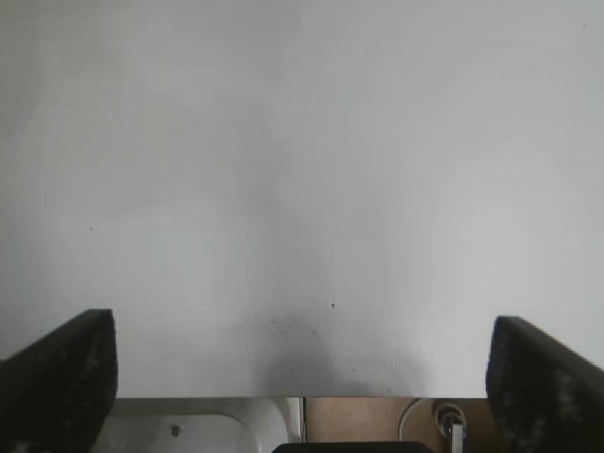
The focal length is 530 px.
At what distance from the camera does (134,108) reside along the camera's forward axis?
28.2cm

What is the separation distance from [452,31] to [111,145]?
0.626 ft

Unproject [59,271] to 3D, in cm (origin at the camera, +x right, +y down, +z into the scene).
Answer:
(-13.5, 2.5, 29.7)

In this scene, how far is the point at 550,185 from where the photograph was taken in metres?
0.282

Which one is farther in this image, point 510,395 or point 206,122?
point 206,122

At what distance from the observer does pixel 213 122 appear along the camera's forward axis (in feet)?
0.926

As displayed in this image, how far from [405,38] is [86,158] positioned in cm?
18.3

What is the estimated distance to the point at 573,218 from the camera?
0.284 metres

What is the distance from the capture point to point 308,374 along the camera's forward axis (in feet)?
0.992

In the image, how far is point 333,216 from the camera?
288mm

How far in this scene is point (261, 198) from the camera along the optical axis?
0.943 ft

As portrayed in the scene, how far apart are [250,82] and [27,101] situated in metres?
0.120

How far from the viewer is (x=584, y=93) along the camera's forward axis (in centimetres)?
27.4

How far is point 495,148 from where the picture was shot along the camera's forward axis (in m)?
0.280

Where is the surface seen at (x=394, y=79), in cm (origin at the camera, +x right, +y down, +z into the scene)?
(4.9, -7.8, 27.6)

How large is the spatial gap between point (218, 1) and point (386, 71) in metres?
0.094

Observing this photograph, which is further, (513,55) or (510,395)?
(513,55)

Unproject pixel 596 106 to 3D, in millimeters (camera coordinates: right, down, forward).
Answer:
(153, -63, 275)

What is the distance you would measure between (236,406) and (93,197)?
0.479 feet

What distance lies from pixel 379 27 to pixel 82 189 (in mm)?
182

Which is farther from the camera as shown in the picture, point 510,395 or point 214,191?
point 214,191
